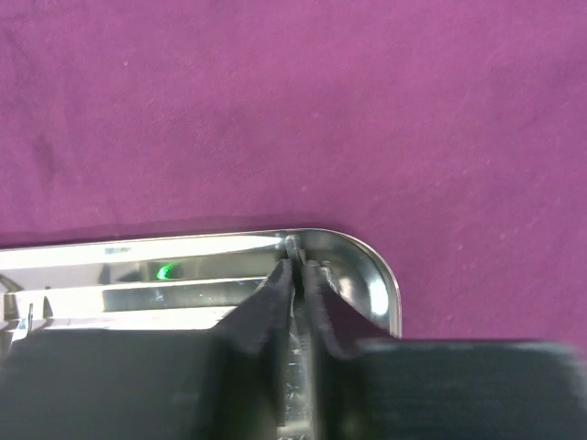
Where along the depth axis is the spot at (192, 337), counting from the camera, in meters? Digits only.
0.034
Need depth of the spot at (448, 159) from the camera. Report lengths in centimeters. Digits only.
14.0
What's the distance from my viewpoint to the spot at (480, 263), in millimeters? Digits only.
147
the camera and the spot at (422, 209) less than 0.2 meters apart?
Yes
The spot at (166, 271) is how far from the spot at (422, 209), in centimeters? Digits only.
10.8
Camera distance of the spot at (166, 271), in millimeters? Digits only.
150
